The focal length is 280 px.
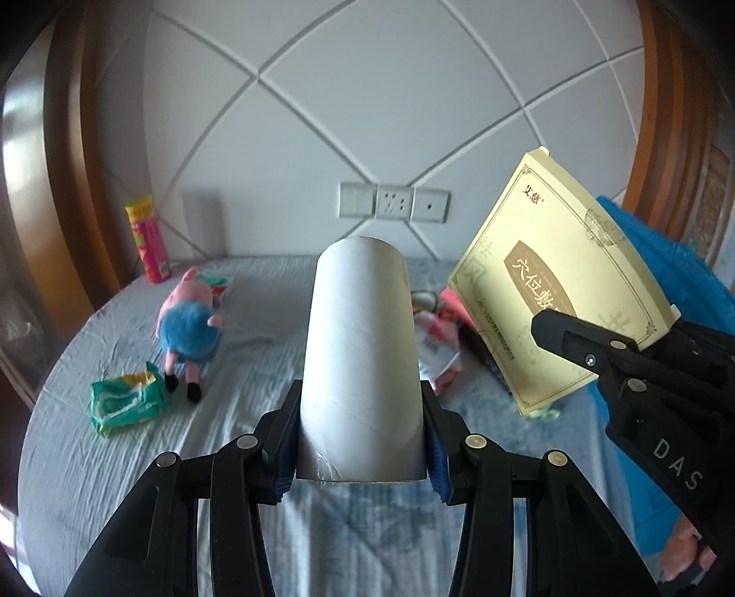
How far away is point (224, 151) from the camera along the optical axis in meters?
0.491

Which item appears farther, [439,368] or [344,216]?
[344,216]

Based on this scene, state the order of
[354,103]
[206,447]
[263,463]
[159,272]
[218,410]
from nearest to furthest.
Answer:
[263,463] → [206,447] → [218,410] → [354,103] → [159,272]

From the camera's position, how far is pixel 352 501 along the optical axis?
26.4 centimetres

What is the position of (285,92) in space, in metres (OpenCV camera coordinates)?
(-0.154, -0.441, 0.427)

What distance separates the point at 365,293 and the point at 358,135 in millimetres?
536

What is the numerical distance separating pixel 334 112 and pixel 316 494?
63.8 cm

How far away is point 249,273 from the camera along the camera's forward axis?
23.32 inches

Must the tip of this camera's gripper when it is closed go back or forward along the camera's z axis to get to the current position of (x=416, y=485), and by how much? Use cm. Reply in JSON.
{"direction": "forward", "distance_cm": 15.0}

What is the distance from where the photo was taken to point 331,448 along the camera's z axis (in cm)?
7.5

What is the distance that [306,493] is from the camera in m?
0.266

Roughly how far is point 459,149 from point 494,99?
0.526ft

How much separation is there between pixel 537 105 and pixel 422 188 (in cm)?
37.9

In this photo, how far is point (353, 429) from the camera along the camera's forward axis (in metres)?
0.077

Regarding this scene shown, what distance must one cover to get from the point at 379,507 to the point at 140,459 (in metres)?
0.313

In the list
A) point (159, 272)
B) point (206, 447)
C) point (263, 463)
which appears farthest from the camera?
point (159, 272)

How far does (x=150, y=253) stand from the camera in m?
0.497

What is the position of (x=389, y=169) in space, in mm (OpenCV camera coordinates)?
(57, -307, 557)

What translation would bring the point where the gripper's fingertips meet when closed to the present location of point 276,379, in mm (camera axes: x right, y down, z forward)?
(-123, 61, 256)

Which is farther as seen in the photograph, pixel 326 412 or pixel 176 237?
pixel 176 237

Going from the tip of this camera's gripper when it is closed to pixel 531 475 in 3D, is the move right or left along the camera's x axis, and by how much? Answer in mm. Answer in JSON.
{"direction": "right", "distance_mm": 48}

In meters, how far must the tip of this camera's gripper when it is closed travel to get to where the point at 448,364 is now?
0.263

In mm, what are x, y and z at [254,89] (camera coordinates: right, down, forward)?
(-219, -451, 413)

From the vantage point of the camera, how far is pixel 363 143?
51.8 centimetres

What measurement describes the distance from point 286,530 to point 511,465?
0.913ft

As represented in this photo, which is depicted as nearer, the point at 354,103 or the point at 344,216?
the point at 354,103

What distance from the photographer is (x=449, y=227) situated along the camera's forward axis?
0.651 m
